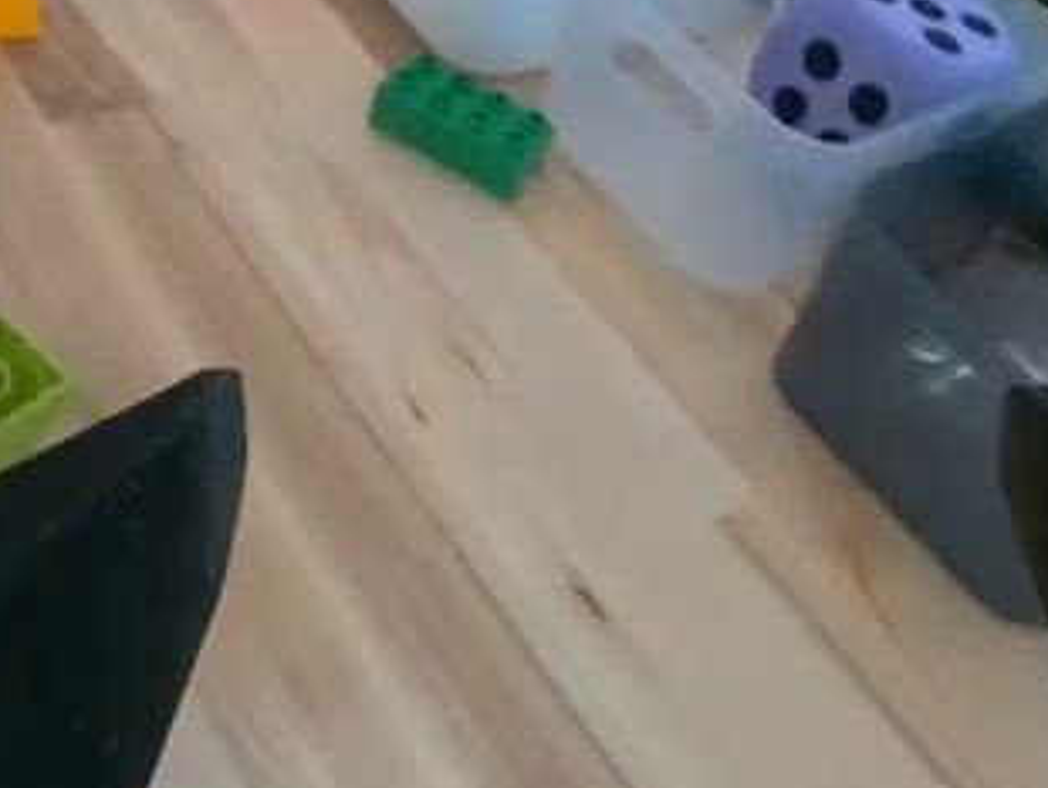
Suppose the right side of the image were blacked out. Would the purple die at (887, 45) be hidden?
Yes
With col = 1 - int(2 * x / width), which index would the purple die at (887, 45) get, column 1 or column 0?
Column 0
